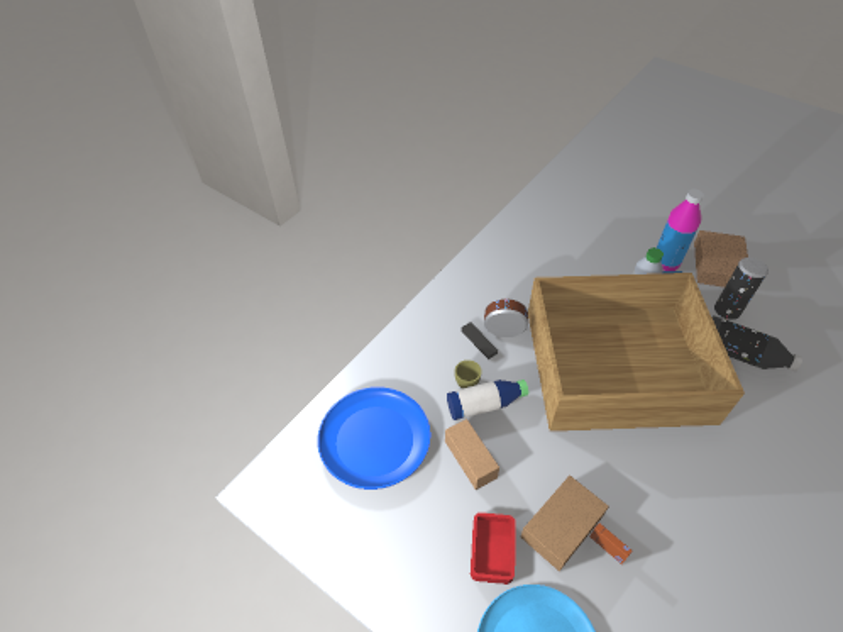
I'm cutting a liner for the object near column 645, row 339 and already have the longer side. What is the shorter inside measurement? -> 26 cm.
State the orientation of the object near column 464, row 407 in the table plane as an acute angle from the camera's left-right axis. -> 16°.
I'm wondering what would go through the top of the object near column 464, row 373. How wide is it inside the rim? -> 4 cm.
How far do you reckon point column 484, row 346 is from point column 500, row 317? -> 7 cm.
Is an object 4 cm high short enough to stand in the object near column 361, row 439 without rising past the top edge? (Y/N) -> N.
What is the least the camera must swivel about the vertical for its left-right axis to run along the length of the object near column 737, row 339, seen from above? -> 29°.
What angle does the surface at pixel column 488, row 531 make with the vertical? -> 90°.
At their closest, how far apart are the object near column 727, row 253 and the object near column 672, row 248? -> 3 cm.
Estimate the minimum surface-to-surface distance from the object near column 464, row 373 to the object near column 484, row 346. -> 5 cm.
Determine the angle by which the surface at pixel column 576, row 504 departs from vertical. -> 90°.
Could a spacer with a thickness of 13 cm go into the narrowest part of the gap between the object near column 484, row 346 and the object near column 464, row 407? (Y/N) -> N.
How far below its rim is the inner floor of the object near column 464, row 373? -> 4 cm.
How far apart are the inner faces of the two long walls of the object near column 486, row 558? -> 6 cm.
